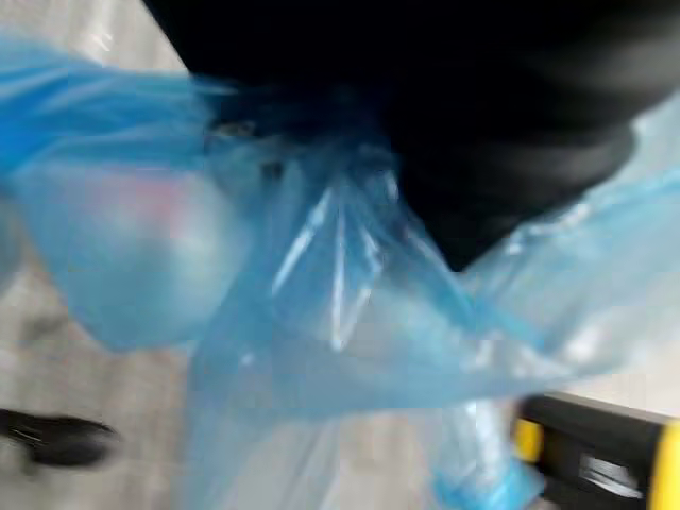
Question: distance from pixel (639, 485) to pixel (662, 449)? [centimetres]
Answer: 11.0 centimeters

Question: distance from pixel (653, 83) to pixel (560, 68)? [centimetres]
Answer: 3.6 centimeters

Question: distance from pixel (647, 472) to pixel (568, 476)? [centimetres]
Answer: 19.5 centimeters

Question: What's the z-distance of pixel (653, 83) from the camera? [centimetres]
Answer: 11.1 centimeters

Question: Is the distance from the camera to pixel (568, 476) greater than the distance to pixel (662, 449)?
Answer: Yes

